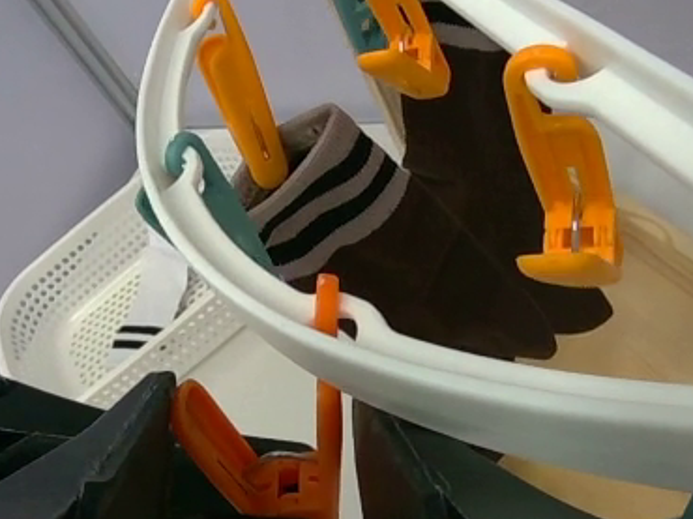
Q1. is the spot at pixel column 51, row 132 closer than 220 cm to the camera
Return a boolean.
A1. True

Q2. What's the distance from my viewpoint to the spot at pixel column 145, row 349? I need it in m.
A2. 0.669 m.

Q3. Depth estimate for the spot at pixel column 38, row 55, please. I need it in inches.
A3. 36.0 in.

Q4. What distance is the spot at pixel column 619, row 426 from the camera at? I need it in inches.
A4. 4.0 in.

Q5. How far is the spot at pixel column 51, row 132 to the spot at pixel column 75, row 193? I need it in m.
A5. 0.090 m.

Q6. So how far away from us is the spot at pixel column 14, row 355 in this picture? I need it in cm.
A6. 76.6 cm.

